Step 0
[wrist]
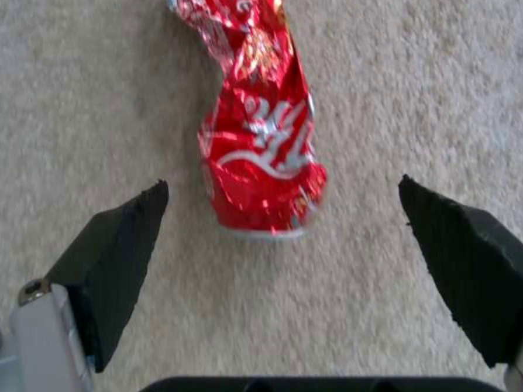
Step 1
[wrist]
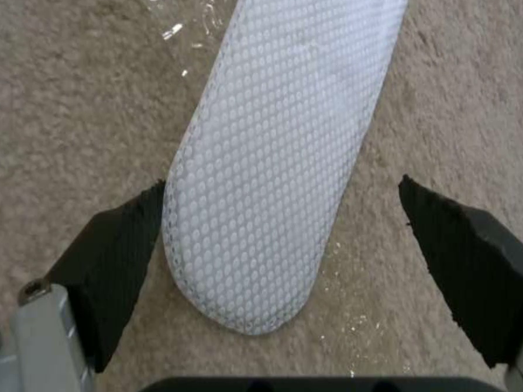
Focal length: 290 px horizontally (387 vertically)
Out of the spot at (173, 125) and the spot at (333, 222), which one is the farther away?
The spot at (333, 222)
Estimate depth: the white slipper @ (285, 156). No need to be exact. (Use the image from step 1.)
134 millimeters
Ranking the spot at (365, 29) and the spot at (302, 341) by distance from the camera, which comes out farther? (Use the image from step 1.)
The spot at (365, 29)
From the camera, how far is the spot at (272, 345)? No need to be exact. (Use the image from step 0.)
175 millimeters
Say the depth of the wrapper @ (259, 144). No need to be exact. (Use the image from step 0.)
125 millimeters
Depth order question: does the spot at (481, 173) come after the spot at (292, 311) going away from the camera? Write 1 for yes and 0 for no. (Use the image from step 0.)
1
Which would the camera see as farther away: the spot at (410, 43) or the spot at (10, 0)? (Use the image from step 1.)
The spot at (410, 43)
